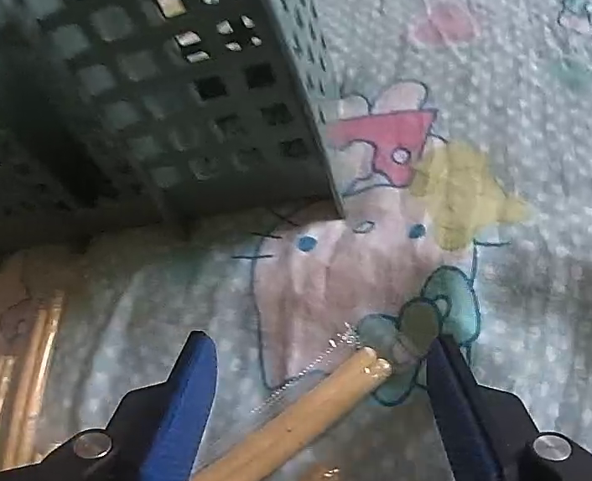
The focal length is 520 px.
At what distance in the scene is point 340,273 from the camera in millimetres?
146

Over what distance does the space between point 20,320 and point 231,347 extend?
98mm

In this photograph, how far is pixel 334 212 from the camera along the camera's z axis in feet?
0.54

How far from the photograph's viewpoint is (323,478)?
12.0 cm

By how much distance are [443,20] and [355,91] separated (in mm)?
57

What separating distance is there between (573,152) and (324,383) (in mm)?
107

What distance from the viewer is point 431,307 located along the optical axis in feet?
0.43

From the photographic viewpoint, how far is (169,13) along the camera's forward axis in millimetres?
112

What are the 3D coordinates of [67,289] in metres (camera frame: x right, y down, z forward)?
(-0.088, 0.019, 0.183)

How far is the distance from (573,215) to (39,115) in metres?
0.16

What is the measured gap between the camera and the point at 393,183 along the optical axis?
16.4cm

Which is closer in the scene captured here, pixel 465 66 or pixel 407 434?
pixel 407 434

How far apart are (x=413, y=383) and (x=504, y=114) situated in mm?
100

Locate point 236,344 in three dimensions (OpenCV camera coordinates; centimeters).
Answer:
(-1.7, 3.0, 14.7)

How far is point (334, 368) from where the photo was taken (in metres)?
0.14

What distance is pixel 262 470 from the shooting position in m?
0.12

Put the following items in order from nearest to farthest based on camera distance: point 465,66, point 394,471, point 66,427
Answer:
1. point 394,471
2. point 66,427
3. point 465,66

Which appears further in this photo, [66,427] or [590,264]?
[66,427]

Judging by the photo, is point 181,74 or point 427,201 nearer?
point 181,74

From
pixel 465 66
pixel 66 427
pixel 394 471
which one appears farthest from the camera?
pixel 465 66

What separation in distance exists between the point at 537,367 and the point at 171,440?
0.292 feet

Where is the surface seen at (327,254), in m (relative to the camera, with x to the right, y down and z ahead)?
(0.009, 0.004, 0.152)

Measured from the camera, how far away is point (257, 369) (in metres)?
0.14
